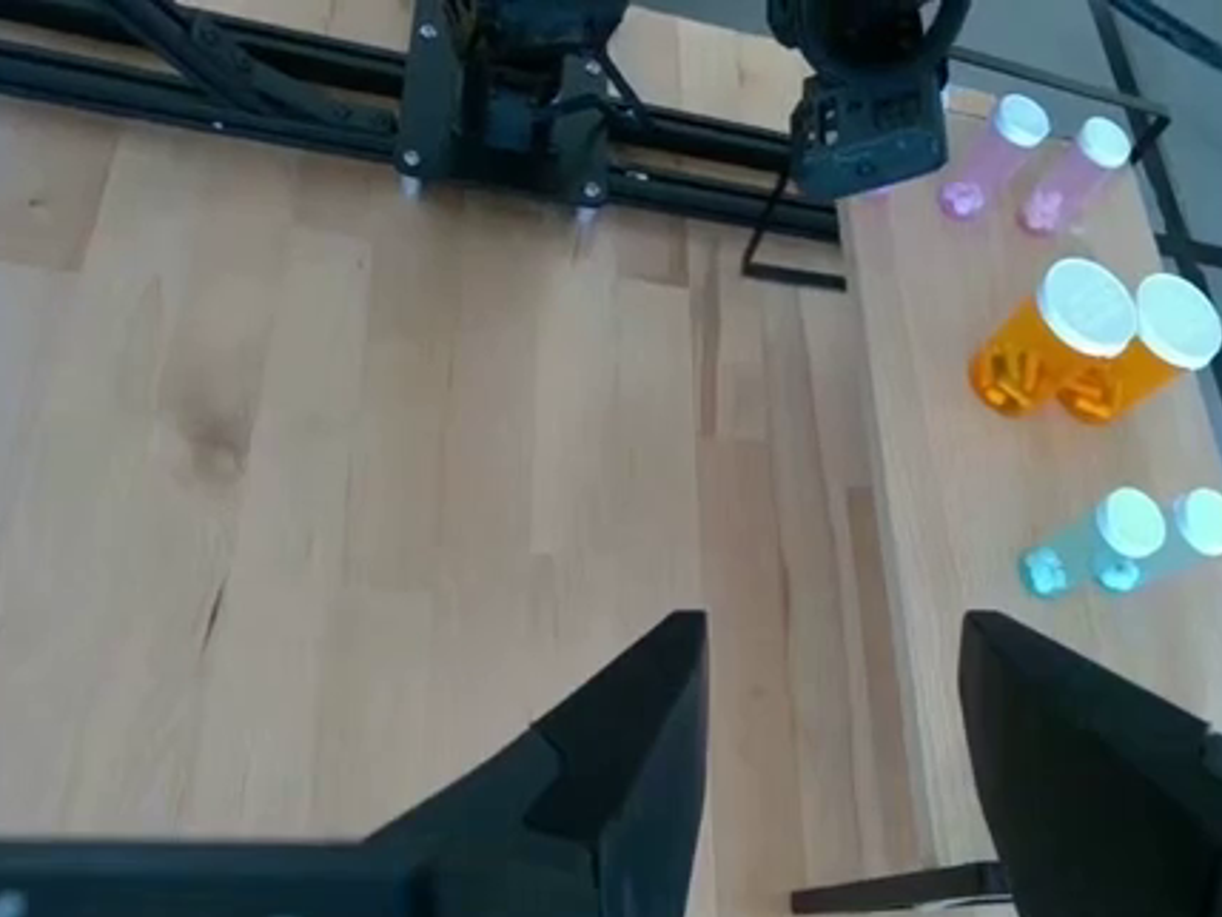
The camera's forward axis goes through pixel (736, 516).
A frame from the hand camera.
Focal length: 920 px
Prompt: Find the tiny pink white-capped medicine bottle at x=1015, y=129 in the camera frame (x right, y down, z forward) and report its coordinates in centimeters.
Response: 13.6, -18.3, 44.0

